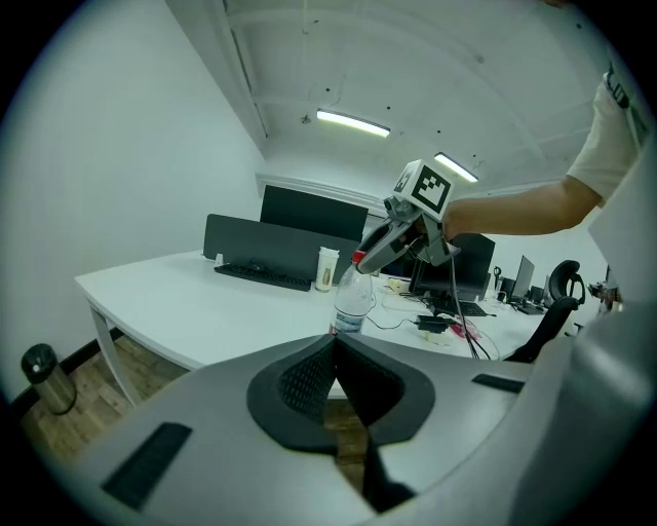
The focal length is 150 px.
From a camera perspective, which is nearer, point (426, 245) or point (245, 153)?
point (426, 245)

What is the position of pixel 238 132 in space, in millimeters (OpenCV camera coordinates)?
(-1399, -1973, 1755)

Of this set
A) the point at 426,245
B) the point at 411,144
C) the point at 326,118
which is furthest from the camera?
the point at 411,144

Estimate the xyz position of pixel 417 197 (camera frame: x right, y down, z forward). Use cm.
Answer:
(11.4, -8.3, 18.0)

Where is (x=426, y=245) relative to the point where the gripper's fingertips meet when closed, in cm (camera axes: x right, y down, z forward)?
(13.6, -7.7, 10.1)

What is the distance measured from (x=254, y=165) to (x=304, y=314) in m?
3.33

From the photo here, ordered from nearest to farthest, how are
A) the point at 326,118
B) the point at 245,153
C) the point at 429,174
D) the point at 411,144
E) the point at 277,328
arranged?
the point at 429,174 < the point at 277,328 < the point at 326,118 < the point at 245,153 < the point at 411,144

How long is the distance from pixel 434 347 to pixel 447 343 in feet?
0.24

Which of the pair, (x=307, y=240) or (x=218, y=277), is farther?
(x=307, y=240)

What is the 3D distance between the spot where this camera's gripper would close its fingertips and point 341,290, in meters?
0.15

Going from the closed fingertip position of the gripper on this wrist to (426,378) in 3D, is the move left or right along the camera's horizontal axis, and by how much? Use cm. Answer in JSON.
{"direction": "right", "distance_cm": 2.9}

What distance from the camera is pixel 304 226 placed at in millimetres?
847

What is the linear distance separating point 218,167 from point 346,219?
1.96 metres

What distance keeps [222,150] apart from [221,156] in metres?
0.09

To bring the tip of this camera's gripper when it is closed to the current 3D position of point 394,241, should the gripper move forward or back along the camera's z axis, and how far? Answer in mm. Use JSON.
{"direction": "forward", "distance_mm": 95}

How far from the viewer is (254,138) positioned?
2.31m

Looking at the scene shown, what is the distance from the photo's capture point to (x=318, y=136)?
9.619 ft

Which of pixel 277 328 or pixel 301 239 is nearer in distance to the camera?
pixel 277 328

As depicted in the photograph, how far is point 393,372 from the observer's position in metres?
0.05

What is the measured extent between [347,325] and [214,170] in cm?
231.5

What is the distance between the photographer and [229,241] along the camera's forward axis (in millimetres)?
698

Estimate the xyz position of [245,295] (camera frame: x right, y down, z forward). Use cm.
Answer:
(-28.8, 11.7, 48.6)

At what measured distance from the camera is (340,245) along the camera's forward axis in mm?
754

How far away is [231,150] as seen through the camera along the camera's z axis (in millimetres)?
1745

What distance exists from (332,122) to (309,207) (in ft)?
9.64

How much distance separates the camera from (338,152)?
3078 millimetres

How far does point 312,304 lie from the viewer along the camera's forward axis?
545 millimetres
